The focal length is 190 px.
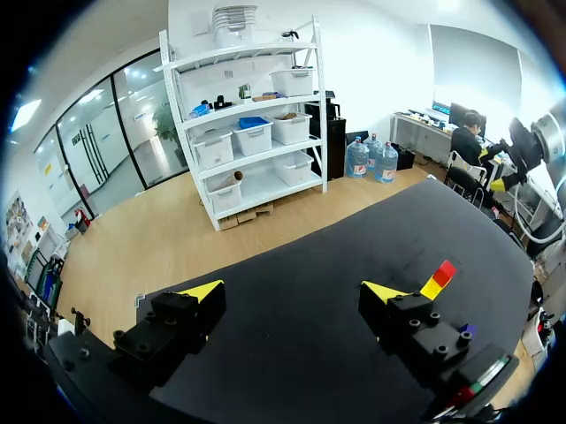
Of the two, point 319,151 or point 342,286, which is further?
point 319,151

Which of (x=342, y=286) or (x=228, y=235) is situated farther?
(x=228, y=235)

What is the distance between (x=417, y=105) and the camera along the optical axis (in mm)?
1982

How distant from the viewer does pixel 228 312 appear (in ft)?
1.07

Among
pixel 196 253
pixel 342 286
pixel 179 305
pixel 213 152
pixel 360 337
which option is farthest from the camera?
pixel 196 253

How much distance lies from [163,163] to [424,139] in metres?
4.02

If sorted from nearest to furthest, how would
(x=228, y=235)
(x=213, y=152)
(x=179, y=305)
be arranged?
(x=179, y=305)
(x=213, y=152)
(x=228, y=235)

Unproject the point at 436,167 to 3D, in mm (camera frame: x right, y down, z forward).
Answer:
(2151, -723, 2082)

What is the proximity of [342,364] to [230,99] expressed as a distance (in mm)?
1801

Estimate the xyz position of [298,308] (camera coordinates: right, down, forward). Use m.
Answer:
(0.013, 0.179, 0.327)

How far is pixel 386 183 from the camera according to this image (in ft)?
6.10

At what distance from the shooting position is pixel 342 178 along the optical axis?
6.507 feet

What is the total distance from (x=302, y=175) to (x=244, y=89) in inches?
35.58

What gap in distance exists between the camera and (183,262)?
127.1 cm

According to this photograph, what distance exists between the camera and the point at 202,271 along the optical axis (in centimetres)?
120.8

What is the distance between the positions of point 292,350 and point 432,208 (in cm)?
59.9

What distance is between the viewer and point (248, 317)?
12.48 inches

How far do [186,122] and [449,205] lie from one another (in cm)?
148.3

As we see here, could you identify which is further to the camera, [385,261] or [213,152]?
[213,152]

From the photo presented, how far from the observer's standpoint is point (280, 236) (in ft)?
4.71

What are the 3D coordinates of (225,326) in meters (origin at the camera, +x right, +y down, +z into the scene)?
(-0.128, 0.215, 0.301)

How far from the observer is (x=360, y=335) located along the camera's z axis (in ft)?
0.89

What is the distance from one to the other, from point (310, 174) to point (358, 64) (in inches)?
58.94
